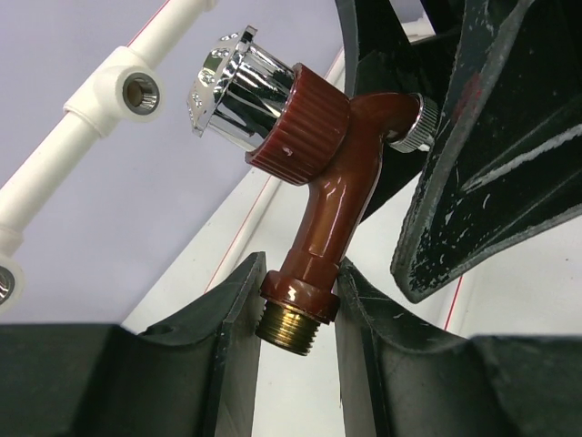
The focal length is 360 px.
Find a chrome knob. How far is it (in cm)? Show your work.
Location: (241, 88)
Edges: (202, 68), (282, 111)
Size in the image = sqrt((282 - 202)^2 + (111 - 68)^2) = 91 px
Physical size: about 2.6 cm
Distance from the camera = focal length * physical size / size in the image = 360 * 2.6 / 91 = 10.3 cm
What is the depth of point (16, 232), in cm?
22.5
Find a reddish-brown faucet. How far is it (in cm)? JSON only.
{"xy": [324, 143], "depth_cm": 11.0}
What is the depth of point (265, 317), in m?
0.114
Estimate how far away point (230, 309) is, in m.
0.089
